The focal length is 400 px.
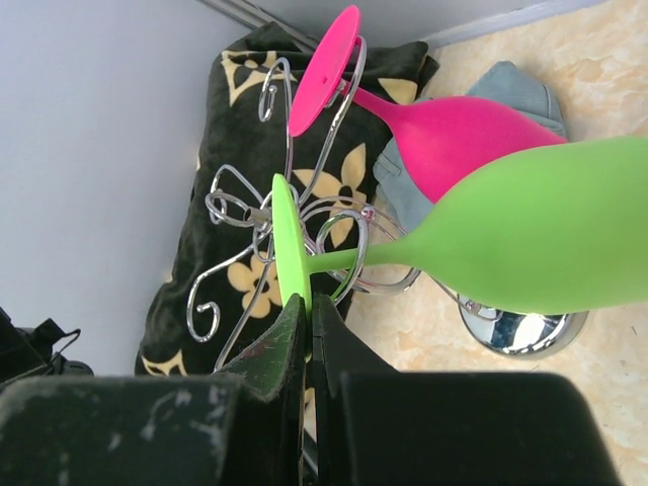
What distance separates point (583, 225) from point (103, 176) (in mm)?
736

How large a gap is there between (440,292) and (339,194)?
0.702 feet

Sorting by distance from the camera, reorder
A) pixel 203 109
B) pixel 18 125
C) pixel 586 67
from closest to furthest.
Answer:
pixel 586 67 < pixel 18 125 < pixel 203 109

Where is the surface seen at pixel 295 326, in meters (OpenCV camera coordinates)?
(-0.008, 0.022, 0.107)

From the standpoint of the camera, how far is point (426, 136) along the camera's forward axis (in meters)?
0.240

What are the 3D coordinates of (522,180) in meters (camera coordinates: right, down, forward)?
(0.064, -0.021, 0.126)

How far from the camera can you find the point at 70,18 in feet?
2.004

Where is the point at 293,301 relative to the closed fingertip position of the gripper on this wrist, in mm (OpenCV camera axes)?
(-7, -2, -17)

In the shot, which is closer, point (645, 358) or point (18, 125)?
point (645, 358)

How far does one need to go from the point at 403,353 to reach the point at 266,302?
22.4 cm

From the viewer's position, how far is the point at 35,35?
59.5 cm

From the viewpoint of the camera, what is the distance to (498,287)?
0.133 m

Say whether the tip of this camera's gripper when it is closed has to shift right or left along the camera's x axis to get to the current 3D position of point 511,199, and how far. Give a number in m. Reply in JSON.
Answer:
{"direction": "right", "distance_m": 0.064}

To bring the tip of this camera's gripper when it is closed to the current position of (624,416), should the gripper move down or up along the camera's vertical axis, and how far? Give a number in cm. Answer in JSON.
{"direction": "down", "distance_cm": 13.1}

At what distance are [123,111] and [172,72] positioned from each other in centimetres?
11.2

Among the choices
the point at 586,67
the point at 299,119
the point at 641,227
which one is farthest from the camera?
the point at 586,67

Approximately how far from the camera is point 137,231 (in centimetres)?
72.7

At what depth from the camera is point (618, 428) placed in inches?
13.81

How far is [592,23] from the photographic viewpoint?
0.446m

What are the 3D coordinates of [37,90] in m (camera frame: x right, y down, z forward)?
(-0.445, -0.242, 0.610)

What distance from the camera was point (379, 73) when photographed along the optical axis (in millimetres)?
627

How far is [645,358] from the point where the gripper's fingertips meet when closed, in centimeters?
35.6

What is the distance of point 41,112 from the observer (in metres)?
0.618

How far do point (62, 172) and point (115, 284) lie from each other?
21.3 cm

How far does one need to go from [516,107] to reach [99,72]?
2.083ft

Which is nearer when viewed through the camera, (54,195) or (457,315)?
(457,315)

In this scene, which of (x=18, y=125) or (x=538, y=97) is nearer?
(x=538, y=97)
